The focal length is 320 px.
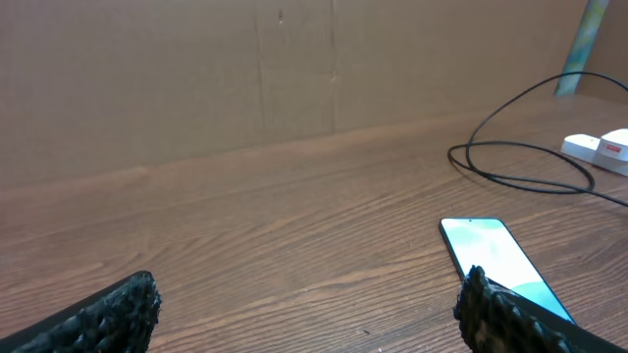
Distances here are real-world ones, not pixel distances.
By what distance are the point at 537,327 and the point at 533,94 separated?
3.065 feet

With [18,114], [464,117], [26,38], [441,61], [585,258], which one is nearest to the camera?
[585,258]

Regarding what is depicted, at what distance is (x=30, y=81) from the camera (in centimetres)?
44.7

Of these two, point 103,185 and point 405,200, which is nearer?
point 405,200

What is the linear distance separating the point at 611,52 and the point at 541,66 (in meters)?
0.156

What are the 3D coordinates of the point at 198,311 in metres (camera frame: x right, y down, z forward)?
(-0.108, 0.124, 0.295)

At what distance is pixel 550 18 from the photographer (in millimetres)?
716

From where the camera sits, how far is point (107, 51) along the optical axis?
46.1 centimetres

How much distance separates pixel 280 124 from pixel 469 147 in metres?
0.356

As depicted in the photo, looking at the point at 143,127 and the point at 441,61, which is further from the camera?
the point at 441,61

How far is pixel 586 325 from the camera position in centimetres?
27.2

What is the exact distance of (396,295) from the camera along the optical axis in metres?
0.304

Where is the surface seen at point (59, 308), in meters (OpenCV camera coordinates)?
(-0.245, 0.125, 0.302)

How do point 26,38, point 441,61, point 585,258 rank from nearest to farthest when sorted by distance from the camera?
point 585,258 < point 26,38 < point 441,61

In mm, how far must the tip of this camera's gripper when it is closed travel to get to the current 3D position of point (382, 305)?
227

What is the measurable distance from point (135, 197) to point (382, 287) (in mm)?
380

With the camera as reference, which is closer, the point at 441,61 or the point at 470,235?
the point at 470,235

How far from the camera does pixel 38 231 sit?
0.409 m

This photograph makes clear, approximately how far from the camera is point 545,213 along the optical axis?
41.1 cm

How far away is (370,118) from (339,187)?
0.251 m

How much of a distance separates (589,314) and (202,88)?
568 millimetres

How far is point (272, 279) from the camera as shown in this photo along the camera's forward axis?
32.6 centimetres

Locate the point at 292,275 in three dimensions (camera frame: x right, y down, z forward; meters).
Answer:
(-0.023, 0.101, 0.332)

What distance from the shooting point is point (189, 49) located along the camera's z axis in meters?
0.498

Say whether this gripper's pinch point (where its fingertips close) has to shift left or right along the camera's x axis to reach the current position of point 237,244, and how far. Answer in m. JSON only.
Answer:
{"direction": "left", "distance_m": 0.090}

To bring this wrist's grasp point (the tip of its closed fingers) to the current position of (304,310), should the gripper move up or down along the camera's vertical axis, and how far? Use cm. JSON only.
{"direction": "down", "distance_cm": 8.9}

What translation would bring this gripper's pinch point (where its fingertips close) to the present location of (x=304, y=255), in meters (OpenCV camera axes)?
(-0.010, 0.053, 0.261)
